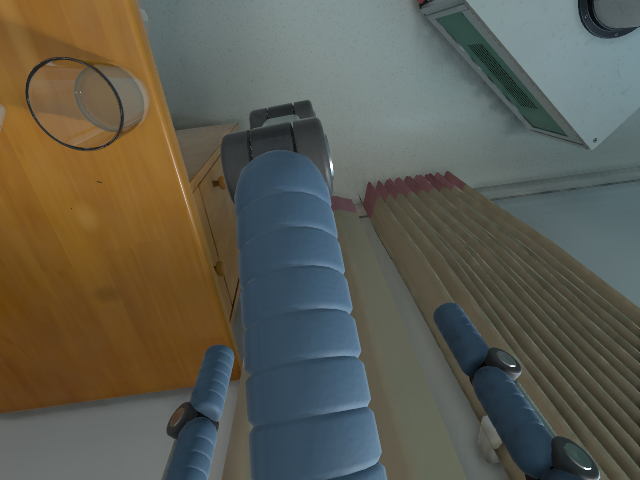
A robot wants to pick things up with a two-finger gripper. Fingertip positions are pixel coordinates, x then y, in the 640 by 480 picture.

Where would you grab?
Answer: [[97, 52], [134, 138]]

